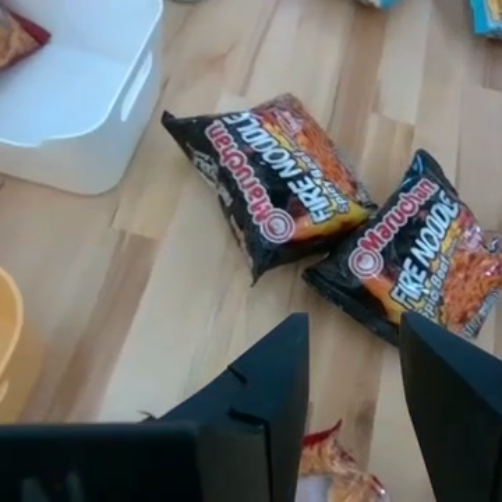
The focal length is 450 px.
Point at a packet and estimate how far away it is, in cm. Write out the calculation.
Location: (417, 262)
Edges: (371, 221), (480, 324)
Span in pixels = sqrt((480 - 371)^2 + (324 - 221)^2) = 150 px
Physical span ≈ 10.4 cm
Depth = focal length * physical span / span in pixels = 450 * 10.4 / 150 = 31.2 cm
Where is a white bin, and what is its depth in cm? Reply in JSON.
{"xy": [49, 126], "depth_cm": 33.6}
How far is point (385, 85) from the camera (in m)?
0.438
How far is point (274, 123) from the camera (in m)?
0.328
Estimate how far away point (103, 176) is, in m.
0.313
